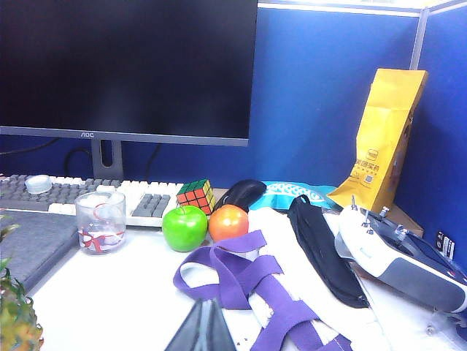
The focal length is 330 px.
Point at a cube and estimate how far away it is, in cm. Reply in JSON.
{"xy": [195, 197], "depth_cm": 65.5}
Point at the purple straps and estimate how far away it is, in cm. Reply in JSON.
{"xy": [241, 281], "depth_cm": 45.6}
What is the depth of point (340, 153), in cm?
79.0
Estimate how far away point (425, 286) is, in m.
0.393
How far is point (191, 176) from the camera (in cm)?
79.5
